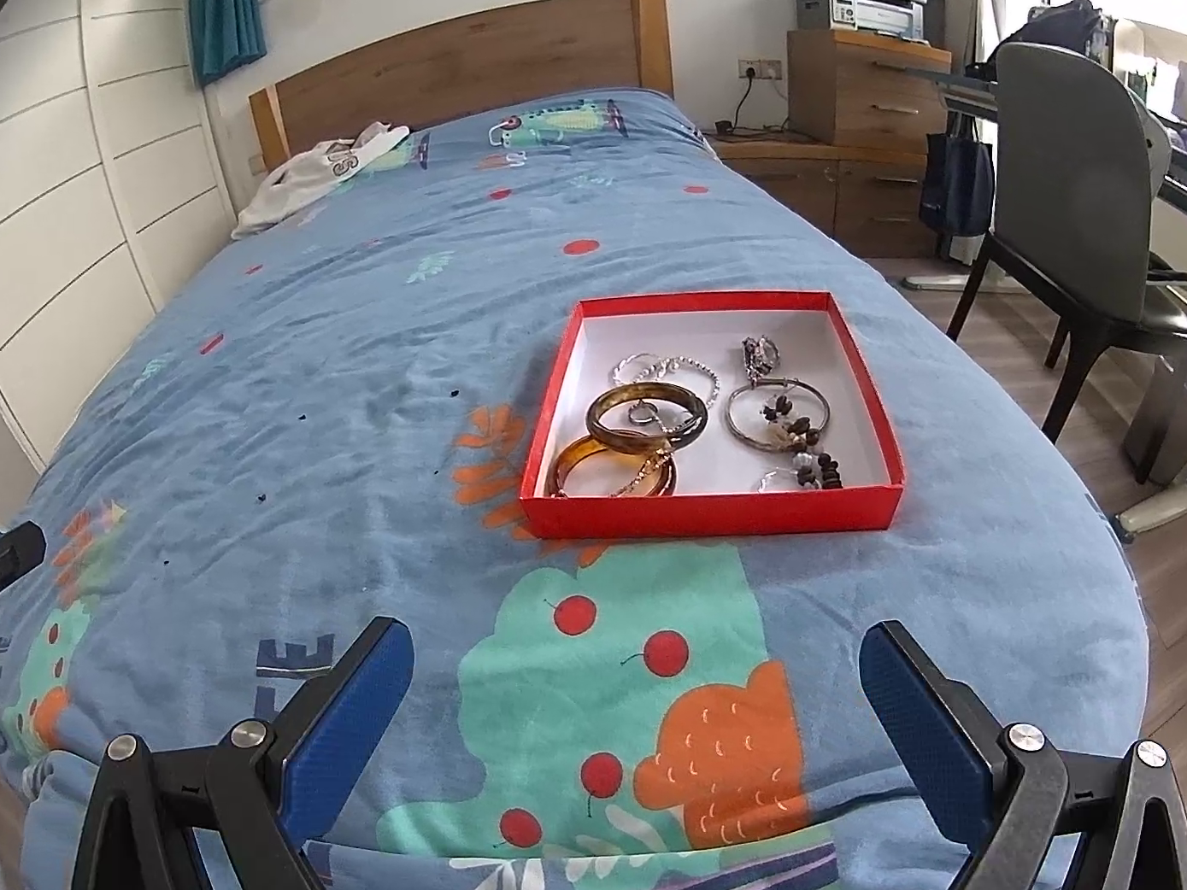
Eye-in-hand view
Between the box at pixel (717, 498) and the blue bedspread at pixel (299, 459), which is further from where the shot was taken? the blue bedspread
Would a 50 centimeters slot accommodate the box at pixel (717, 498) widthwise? yes
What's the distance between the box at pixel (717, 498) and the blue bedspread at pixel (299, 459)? 32.5 centimeters
